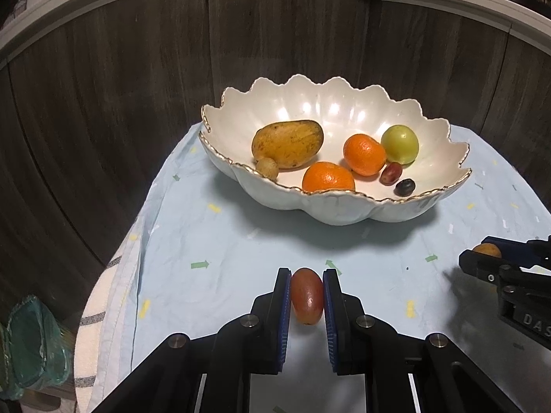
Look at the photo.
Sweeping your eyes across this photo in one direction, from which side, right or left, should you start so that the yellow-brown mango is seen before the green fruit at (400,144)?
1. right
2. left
2.
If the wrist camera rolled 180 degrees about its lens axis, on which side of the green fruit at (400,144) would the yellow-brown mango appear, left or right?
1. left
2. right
2.
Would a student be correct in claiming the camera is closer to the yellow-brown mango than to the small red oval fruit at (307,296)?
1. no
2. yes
1.
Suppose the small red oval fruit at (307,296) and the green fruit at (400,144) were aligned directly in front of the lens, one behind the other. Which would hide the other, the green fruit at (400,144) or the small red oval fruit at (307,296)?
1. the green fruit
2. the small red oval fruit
2.
